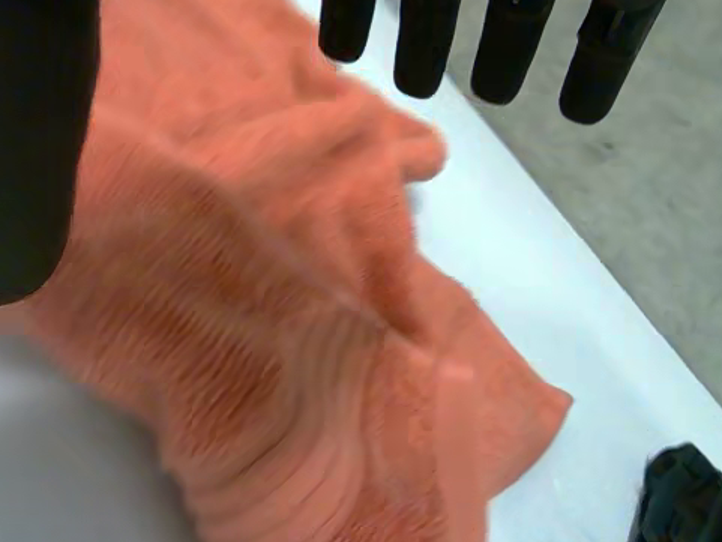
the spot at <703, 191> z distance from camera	0.567 meters
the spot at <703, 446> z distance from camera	0.481 meters
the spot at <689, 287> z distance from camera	0.588 meters
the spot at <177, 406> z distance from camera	0.158 meters
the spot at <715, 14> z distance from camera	0.537 meters
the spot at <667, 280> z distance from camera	0.597 meters
